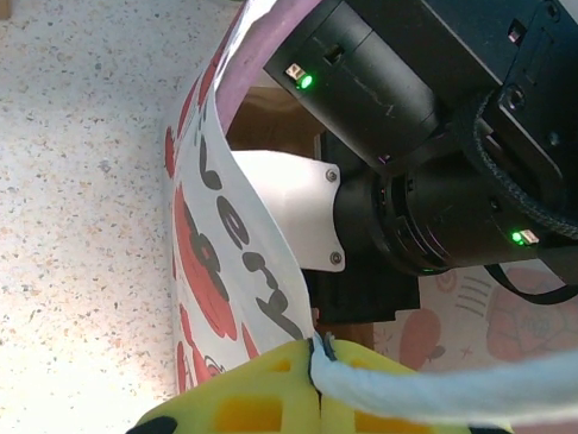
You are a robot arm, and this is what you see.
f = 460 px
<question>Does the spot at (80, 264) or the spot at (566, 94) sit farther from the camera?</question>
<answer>the spot at (80, 264)</answer>
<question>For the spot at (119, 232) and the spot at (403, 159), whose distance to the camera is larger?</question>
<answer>the spot at (119, 232)</answer>
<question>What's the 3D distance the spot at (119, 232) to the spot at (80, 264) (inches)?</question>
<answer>~1.3in</answer>
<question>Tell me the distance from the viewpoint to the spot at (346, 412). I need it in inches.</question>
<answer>~2.6in</answer>
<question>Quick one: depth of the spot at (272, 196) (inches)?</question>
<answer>~8.3in</answer>
